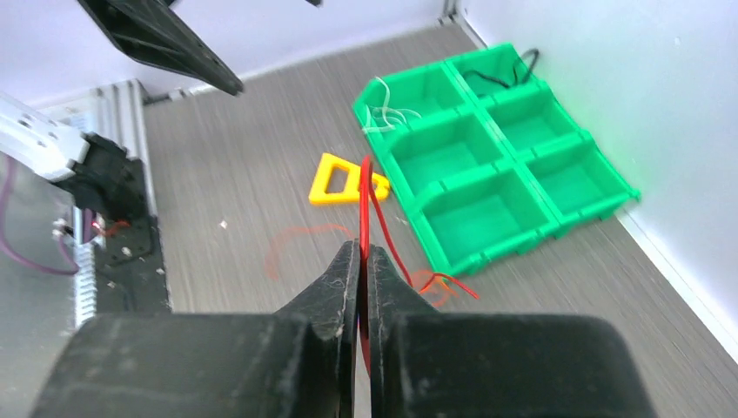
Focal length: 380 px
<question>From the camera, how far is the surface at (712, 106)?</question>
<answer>around 46.5 cm</answer>
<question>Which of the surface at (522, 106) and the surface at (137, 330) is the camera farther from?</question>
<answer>the surface at (522, 106)</answer>
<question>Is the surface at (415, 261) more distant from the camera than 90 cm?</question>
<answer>no</answer>
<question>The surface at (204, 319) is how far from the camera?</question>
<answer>around 3.4 cm</answer>
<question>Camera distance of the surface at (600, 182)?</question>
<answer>around 63.1 cm</answer>
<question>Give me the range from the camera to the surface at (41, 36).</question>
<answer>around 65.1 cm</answer>
